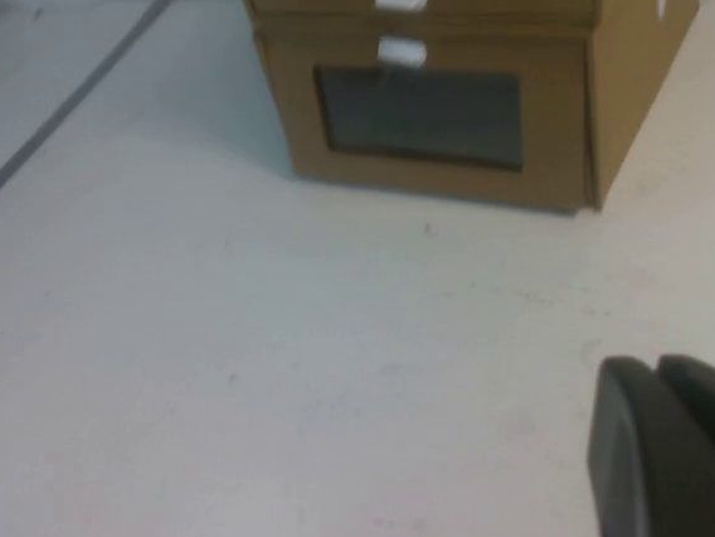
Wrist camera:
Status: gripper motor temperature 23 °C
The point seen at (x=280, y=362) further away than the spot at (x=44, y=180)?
no

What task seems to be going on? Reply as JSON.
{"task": "unclear", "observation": "gripper is over a mostly empty pale surface, facing a brown box-like object, holding nothing visible"}

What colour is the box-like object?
Brown

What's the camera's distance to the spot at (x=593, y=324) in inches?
about 19 inches

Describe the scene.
A pale, slightly speckled surface fills most of the view. At the top stands a brown box-like object with a dark rectangular panel or opening and whitish patches above it. A dark gripper part shows at the lower right, and a dark strip crosses the upper left corner.

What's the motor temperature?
23 °C

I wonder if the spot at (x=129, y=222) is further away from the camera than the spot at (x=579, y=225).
yes

